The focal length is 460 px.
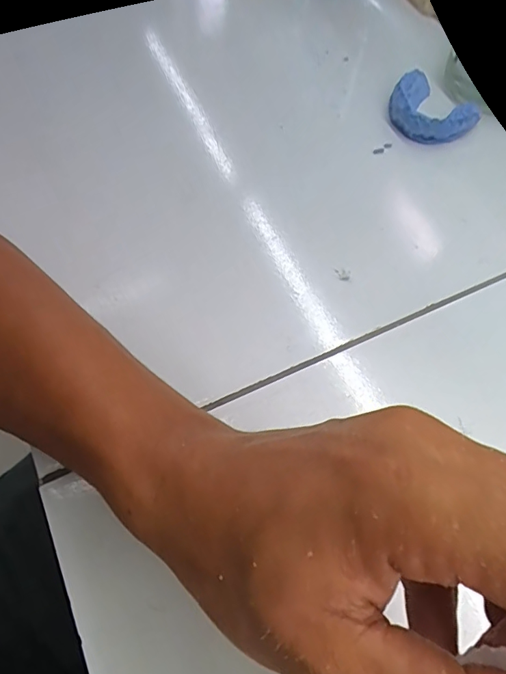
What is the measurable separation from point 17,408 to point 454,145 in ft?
2.227

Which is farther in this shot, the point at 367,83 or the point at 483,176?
the point at 483,176

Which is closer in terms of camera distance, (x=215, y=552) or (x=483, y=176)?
(x=215, y=552)

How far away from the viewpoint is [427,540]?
106 mm

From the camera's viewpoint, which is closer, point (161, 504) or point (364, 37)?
point (161, 504)

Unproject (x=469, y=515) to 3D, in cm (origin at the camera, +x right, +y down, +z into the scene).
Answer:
(5.0, 4.1, 10.5)

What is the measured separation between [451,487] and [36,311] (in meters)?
0.176

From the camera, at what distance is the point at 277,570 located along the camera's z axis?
0.121m

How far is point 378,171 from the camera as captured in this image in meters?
0.684

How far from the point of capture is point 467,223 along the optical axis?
758mm

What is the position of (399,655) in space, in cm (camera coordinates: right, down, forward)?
(3.8, 8.2, 11.8)

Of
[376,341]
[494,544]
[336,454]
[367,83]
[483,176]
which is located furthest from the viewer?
[483,176]

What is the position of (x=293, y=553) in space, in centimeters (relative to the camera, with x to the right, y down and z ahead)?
(1.0, 5.6, 12.0)

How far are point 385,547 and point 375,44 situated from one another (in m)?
0.501

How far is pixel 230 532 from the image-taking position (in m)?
0.135

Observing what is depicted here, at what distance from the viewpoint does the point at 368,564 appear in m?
0.115

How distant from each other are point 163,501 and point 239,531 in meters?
0.036

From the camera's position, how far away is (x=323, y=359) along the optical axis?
0.845ft

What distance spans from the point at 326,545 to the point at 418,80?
349mm

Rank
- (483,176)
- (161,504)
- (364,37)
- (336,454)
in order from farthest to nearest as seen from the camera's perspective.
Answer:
1. (483,176)
2. (364,37)
3. (161,504)
4. (336,454)

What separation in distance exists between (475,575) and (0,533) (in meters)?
0.447

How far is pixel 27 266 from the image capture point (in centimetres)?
22.3

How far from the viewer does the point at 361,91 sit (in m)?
0.514
